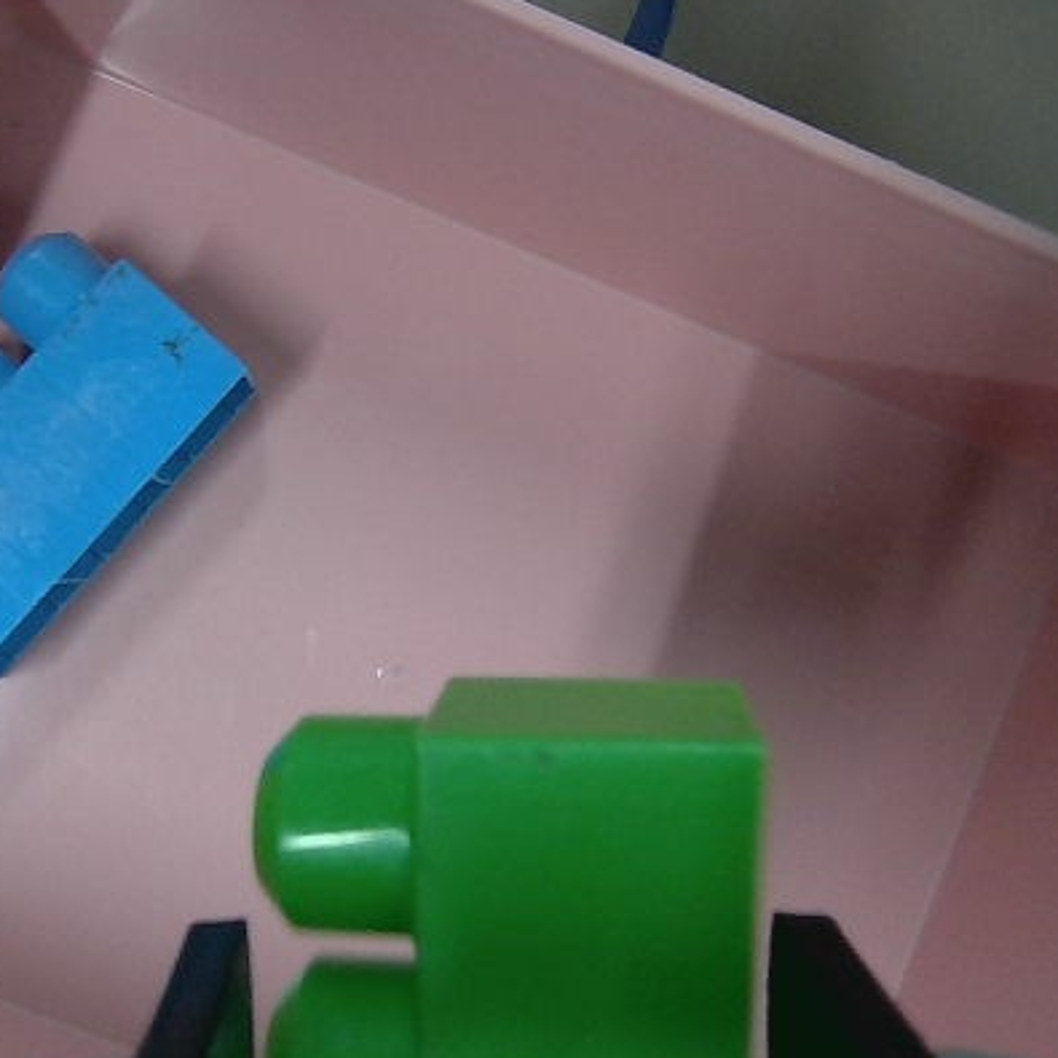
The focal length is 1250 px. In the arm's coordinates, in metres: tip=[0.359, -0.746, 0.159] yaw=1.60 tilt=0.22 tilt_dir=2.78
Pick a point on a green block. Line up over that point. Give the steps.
Green block: pixel (555, 834)
Spot straight below the gripper: (506, 976)
Error right in the picture ≈ 0.004 m
Error up in the picture ≈ 0.021 m
Picture right, in the arm's axes = (cos(yaw), sin(yaw)) = (cos(1.60), sin(1.60)) = (-0.029, 1.000)
Picture up, in the arm's axes = (-sin(yaw), cos(yaw)) = (-1.000, -0.029)
Move = error right × picture right + error up × picture up = 0.004 × (-0.029, 1.000) + 0.021 × (-1.000, -0.029) = (-0.021, 0.003) m
Target = tip + move = (0.359, -0.746) + (-0.021, 0.003) = (0.338, -0.743) m
Distance to move = √((-0.021)² + 0.003²) = 0.021 m
Lined up before moving (within 0.02 m)? 0.021 ≥ 0.02, so no
